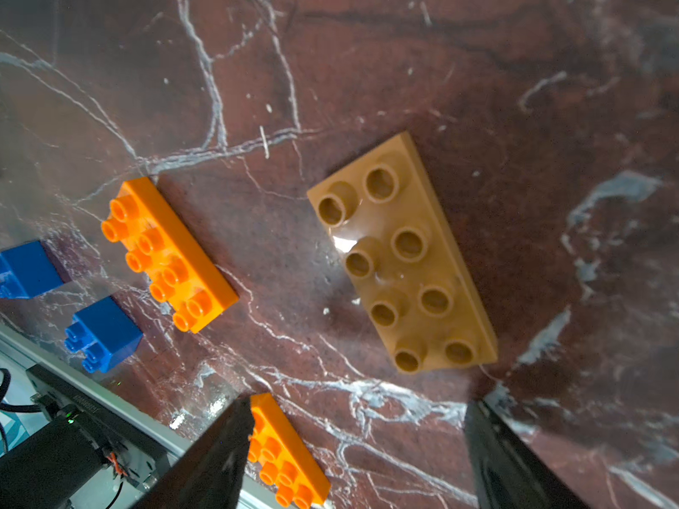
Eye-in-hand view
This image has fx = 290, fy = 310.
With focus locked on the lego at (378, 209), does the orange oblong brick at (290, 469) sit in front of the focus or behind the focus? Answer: Behind the focus
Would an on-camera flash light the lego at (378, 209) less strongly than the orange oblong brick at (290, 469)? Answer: No
